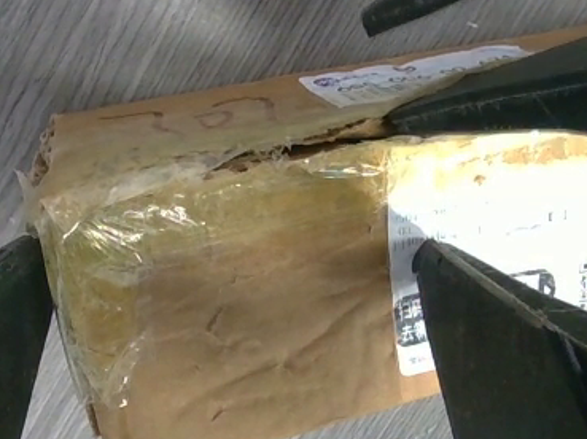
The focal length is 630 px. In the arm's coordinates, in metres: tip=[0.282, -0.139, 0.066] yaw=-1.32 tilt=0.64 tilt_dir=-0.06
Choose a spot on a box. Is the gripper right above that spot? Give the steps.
Box: pixel (233, 229)
Going straight down, the gripper lands at: (235, 253)
Gap right in the picture ≈ -0.004 m
Gap up in the picture ≈ 0.012 m
Picture right, in the arm's axes = (cos(yaw), sin(yaw)) = (cos(-1.32), sin(-1.32)) = (0.248, -0.969)
Picture up, in the arm's axes = (-sin(yaw), cos(yaw)) = (0.969, 0.248)
Move = gap right · picture right + gap up · picture up = -0.004 · (0.248, -0.969) + 0.012 · (0.969, 0.248) = (0.011, 0.007) m
New position = tip + move = (0.282, -0.139) + (0.011, 0.007) = (0.293, -0.132) m
Distance to move = √(0.011² + 0.007²) = 0.013 m
Lined up (within 0.02 m)? 0.013 < 0.02, so yes
